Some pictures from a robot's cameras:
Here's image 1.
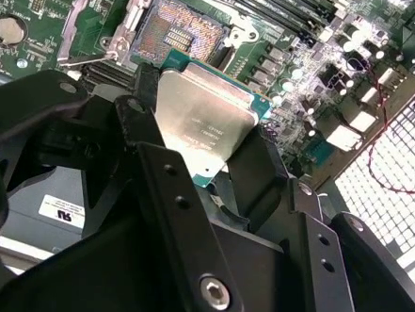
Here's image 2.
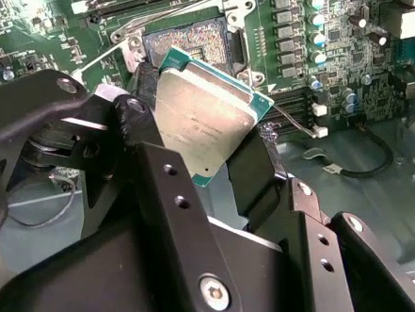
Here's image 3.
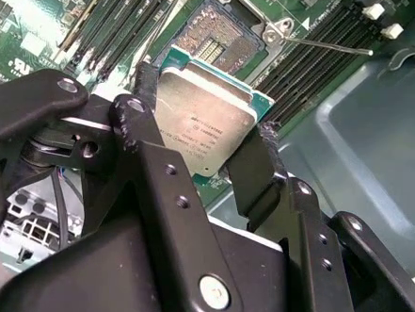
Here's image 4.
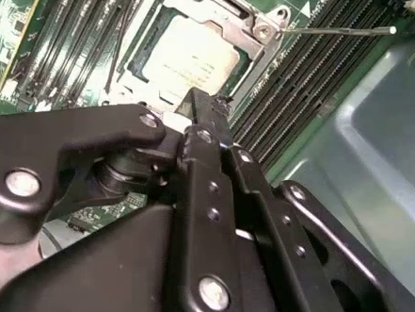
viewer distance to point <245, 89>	21.6 cm.
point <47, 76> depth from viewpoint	19.7 cm.
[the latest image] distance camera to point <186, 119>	14.6 cm.
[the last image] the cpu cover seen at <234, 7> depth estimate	18.9 cm.
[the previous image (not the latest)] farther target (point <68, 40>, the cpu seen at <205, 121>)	Point <68, 40>.
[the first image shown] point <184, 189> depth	8.5 cm.
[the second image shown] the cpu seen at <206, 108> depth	14.3 cm.
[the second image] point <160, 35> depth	25.5 cm.
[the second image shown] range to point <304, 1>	25.6 cm.
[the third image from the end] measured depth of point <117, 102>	11.2 cm.
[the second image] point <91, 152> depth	10.8 cm.
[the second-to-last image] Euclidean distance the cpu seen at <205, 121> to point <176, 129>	1.2 cm.
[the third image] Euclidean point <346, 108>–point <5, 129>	23.8 cm.
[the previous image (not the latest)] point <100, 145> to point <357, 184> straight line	16.6 cm.
